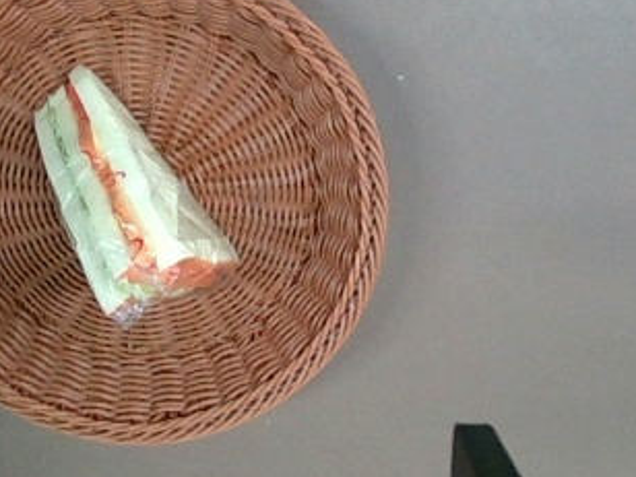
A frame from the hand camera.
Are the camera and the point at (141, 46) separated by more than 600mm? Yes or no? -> No.
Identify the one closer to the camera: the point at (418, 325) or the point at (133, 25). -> The point at (133, 25).
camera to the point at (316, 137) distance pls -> About 487mm.
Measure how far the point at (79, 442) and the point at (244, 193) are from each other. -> About 211mm.
